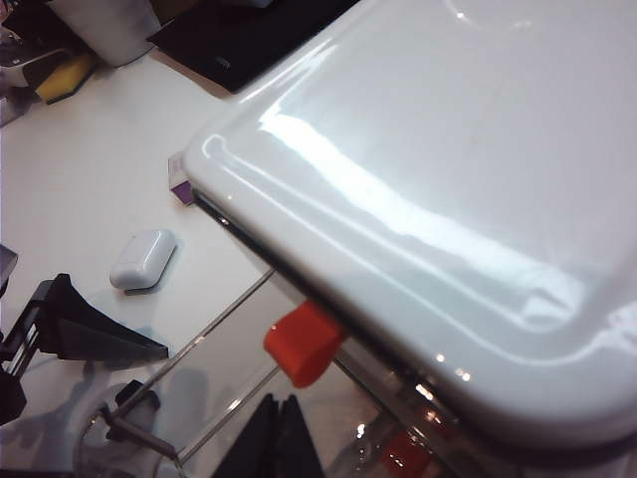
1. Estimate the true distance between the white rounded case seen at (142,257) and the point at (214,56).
Somewhere around 0.346 m.
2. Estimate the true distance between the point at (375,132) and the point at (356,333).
Somewhere around 0.049 m.
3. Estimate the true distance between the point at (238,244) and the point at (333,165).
Somewhere around 0.266 m.
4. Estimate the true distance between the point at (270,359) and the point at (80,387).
Somewhere around 0.151 m.
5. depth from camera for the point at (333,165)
Looks like 0.106 m.
